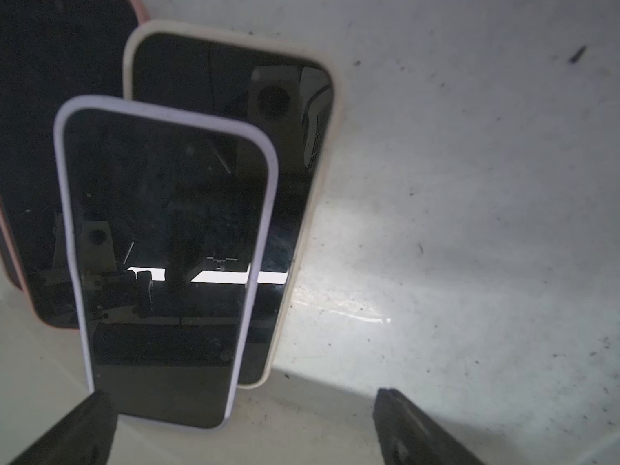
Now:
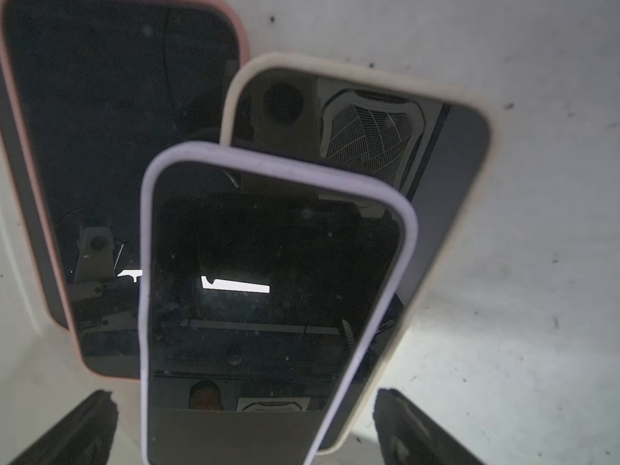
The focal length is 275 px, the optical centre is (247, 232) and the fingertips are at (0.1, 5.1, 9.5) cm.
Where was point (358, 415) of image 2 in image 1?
[276, 347]
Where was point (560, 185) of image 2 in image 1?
[403, 128]
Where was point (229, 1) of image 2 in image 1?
out of view
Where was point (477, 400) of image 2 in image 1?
[374, 326]
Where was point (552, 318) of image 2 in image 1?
[418, 245]
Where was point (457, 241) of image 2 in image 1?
[337, 182]
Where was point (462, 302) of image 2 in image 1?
[348, 237]
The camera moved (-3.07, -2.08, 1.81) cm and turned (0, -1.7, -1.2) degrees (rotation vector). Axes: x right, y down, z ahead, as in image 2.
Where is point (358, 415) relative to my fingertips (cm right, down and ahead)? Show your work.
Match in image 1: (276, 347)
Lens distortion: small
Corrected for the turn = (276, 347) rotated by (0, 1.7, 1.2) degrees = (282, 348)
Parallax in x = 282 - 358 = -76 px
Pixels from centre = 282 - 247 = 35 px
Depth = (focal length * move right - pixels from centre * move ahead) / parallax = (275 * (-3.07) - 35 * 1.81) / (-76) = (-844.25 - 63.35) / (-76) = -907.6 / (-76) = 11.9 cm
Right of the camera ≈ 4.9 cm
Down from the camera ≈ 7.4 cm
Offset = (right, down, depth) - fingertips = (4.9, 7.4, 11.9) - (0.1, 5.1, 9.5) = (4.8, 2.3, 2.4) cm
If I closed now, would that point be between the fingertips? no
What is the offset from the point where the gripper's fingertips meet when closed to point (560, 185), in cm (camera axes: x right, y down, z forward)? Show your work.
Match in image 1: (403, 128)
Lens distortion: small
Corrected for the turn = (403, 128) rotated by (0, 1.7, 1.2) degrees = (416, 130)
Parallax in x = 416 - 560 = -144 px
Pixels from centre = 416 - 247 = 169 px
Depth = (focal length * move right - pixels from centre * move ahead) / parallax = (275 * (-3.07) - 169 * 1.81) / (-144) = (-844.25 - 305.89) / (-144) = -1150.14 / (-144) = 8.0 cm
Right of the camera = (x - centre x) * depth / focal length = (560 - 247) * 8.0 / 275 = 9.1 cm
Down from the camera = (y - centre y) * depth / focal length = (185 - 232) * 8.0 / 275 = -1.4 cm
Offset = (right, down, depth) - fingertips = (9.1, -1.4, 8.0) - (0.1, 5.1, 9.5) = (9.0, -6.5, -1.5) cm
If I closed now, would that point be between the fingertips? no
